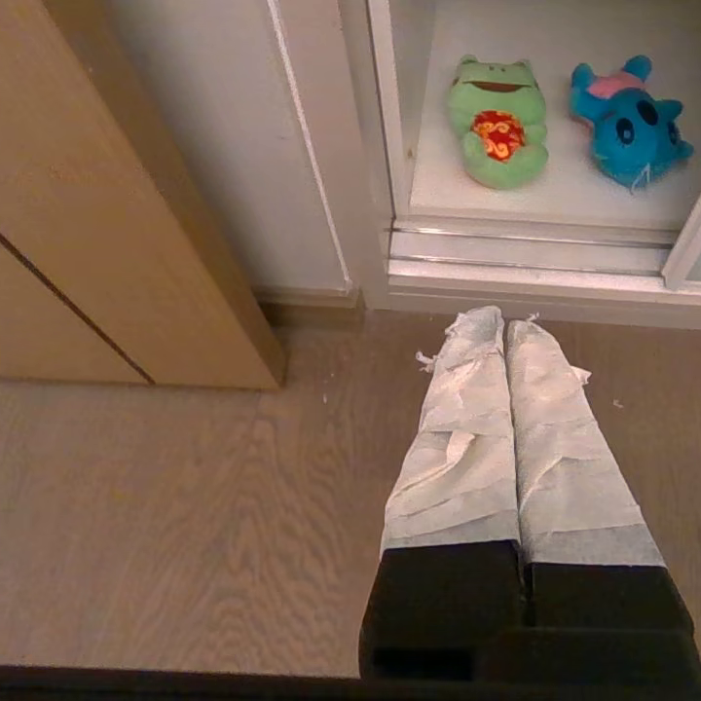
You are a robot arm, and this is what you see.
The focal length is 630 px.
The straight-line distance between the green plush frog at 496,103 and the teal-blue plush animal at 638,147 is 17.8 centimeters.
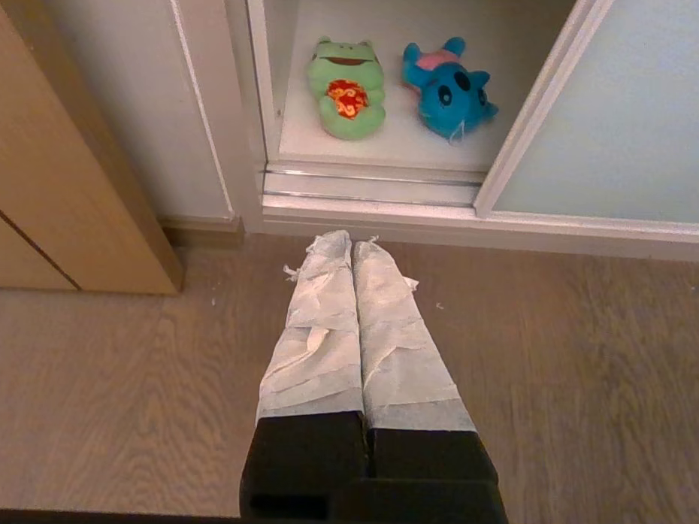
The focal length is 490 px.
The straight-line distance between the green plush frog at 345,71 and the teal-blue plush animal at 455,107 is 18.0 centimeters.
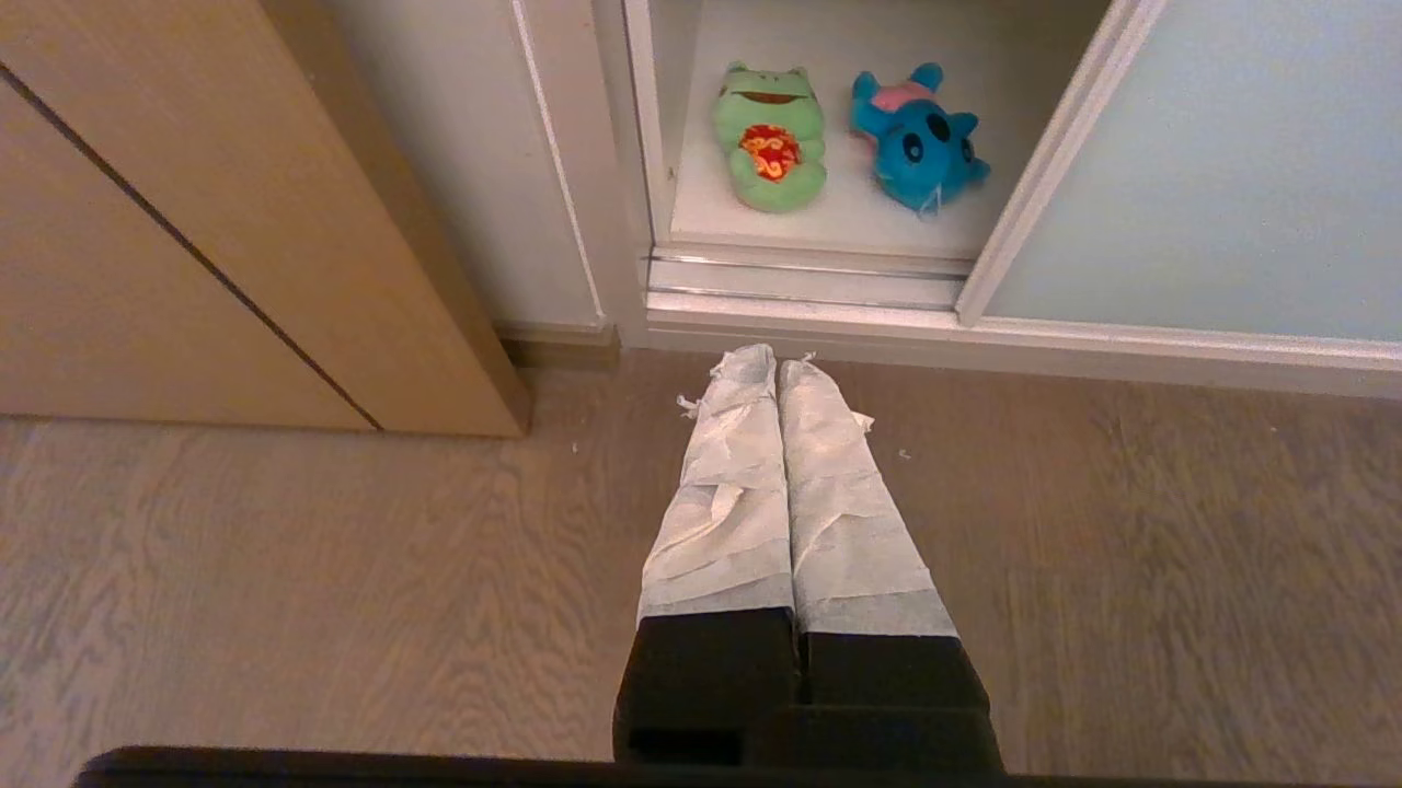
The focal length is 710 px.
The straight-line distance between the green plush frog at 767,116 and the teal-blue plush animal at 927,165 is 17.8 centimeters.
